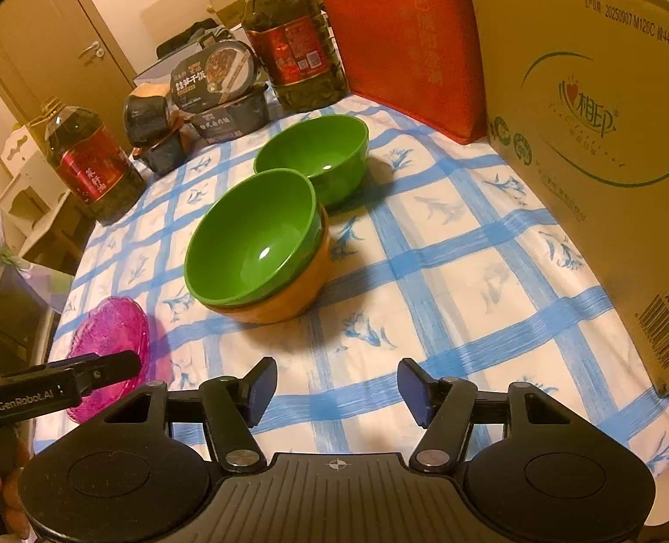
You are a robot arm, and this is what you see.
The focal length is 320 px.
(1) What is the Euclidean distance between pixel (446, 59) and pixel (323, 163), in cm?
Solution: 22.9 centimeters
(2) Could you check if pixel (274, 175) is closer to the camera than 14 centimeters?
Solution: no
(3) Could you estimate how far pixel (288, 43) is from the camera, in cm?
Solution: 50.2 centimeters
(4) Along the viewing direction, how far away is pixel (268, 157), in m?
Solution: 0.416 meters
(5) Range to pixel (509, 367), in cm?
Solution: 23.8 centimeters
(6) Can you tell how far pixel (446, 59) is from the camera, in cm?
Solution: 33.7 centimeters
